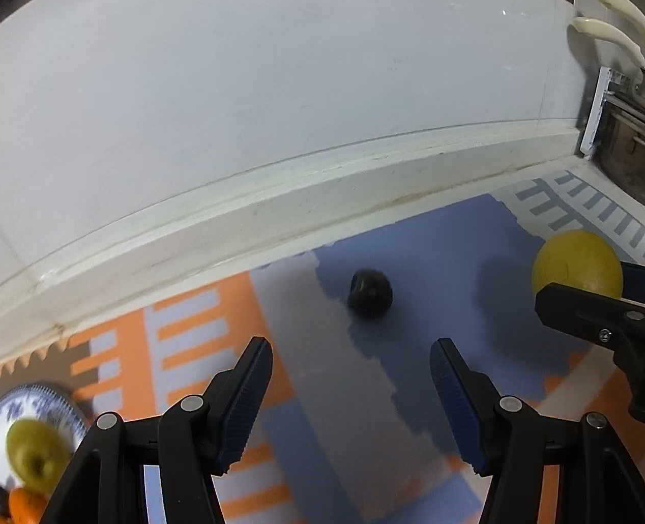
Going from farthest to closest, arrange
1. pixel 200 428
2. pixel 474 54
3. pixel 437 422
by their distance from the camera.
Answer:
pixel 474 54 → pixel 437 422 → pixel 200 428

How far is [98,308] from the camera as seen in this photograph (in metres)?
0.21

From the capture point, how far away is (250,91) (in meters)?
0.19

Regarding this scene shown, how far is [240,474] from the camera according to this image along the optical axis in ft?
0.43

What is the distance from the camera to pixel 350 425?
147 mm

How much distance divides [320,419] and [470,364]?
0.303 ft

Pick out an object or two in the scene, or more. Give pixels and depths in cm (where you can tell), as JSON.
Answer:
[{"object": "blue-and-white plate", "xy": [4, 414]}, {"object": "small dark fruit", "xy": [370, 293], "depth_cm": 18.4}, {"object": "green apple", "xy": [34, 447]}, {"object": "white backsplash ledge", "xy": [304, 193], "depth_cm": 23.9}]

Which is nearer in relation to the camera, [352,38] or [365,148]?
[352,38]

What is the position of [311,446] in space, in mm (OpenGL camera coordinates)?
(-7, -94, -140)

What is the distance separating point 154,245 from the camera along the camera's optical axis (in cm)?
21.0

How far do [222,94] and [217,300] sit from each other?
0.14 metres

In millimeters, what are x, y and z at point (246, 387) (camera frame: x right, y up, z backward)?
(-24, -39, -89)

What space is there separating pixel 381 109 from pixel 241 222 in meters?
0.14

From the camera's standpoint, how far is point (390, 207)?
27.1cm

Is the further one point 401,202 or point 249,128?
point 401,202

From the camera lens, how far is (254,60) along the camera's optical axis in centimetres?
17.2

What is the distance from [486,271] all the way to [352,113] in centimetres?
16.1

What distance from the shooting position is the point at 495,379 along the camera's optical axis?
15.3 cm
